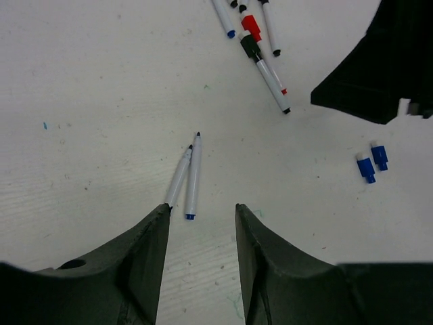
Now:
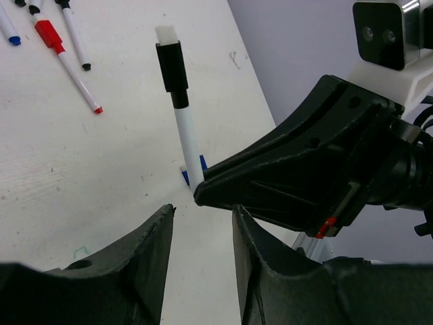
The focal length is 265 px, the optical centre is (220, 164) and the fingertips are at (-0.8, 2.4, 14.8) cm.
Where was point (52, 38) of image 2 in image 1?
[253, 29]
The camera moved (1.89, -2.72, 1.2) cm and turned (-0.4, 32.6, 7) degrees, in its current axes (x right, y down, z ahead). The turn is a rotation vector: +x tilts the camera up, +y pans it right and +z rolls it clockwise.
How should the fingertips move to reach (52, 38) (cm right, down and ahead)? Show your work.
Same point in image 1: (253, 29)
Lens distortion: small, but the point shifts too little to triangulate reliably
Depth ≈ 27.0 cm
Right of the camera ≈ -17.4 cm
Down from the camera ≈ -13.1 cm
From the fingertips = (right, down, depth) - fingertips = (-17.4, -13.1, 27.0) - (-0.8, 2.4, 14.8) = (-16.6, -15.5, 12.2) cm
Between the fingers? no
